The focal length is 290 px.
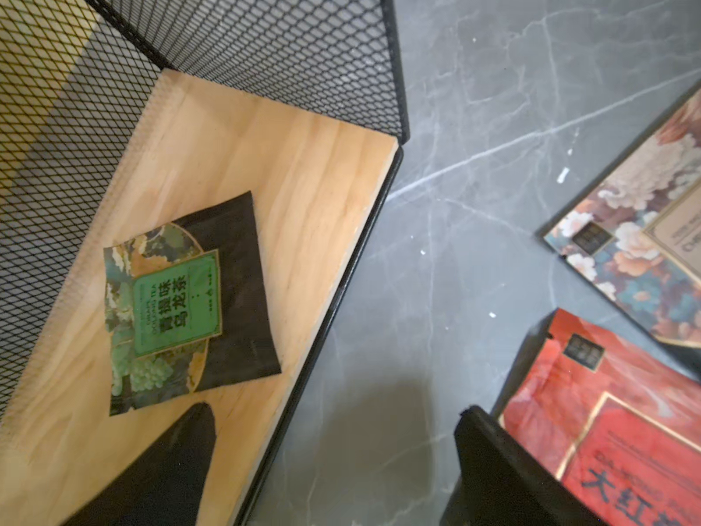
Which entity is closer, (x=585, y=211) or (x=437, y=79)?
(x=585, y=211)

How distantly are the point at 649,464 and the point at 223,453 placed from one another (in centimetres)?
15.1

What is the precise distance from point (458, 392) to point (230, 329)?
0.098 metres

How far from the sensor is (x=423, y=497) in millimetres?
117

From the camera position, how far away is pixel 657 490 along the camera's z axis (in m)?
0.101

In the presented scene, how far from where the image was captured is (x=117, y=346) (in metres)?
0.143

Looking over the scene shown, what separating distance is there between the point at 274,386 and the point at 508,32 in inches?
7.12

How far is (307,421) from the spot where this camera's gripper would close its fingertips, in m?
0.042

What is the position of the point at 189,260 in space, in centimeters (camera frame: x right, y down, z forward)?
(-7.9, -0.1, 13.8)

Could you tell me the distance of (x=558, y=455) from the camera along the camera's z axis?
0.108m

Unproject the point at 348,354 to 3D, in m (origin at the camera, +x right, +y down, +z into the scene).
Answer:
(-0.001, 0.038, 0.132)

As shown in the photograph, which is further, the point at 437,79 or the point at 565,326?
the point at 437,79

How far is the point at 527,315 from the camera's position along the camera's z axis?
4.68 inches

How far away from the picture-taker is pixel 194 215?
0.143 metres

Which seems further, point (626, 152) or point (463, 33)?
point (463, 33)

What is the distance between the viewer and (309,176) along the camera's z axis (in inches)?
5.29

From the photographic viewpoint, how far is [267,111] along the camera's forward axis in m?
0.148

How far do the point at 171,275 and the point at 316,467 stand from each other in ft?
0.351

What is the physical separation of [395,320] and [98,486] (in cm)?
16.4

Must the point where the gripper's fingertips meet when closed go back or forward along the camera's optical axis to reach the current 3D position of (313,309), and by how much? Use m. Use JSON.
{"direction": "forward", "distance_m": 0.025}

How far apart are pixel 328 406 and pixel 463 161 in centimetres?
11.8

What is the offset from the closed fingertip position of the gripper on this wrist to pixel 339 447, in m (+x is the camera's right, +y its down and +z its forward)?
(0.002, 0.026, 0.031)

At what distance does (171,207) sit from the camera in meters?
0.154

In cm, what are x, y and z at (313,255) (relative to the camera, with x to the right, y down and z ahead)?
(-1.7, -0.3, 12.6)

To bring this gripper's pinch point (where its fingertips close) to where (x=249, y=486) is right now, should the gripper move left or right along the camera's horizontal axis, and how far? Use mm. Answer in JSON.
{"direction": "left", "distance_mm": 36}
